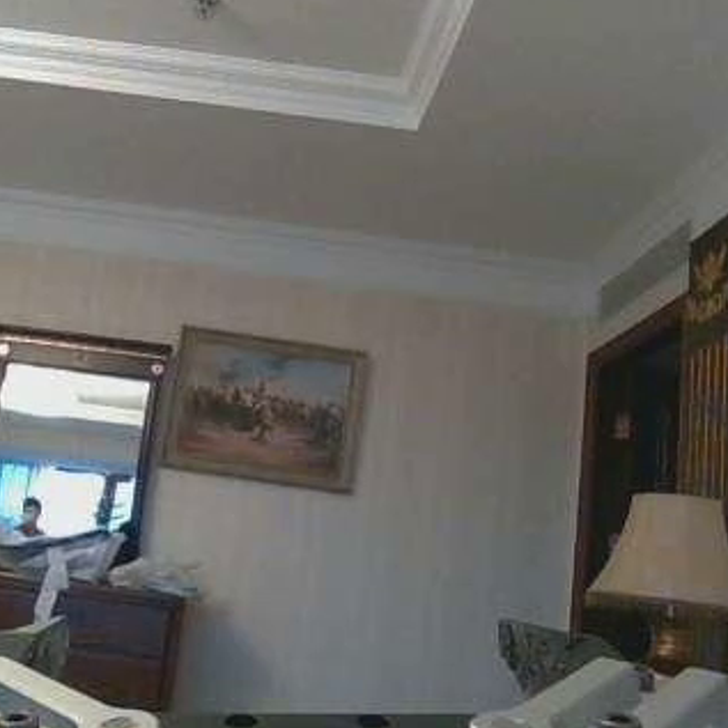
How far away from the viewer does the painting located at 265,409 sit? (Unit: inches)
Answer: Roughly 151.0 inches
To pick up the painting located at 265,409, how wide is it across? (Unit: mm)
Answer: Roughly 801 millimetres
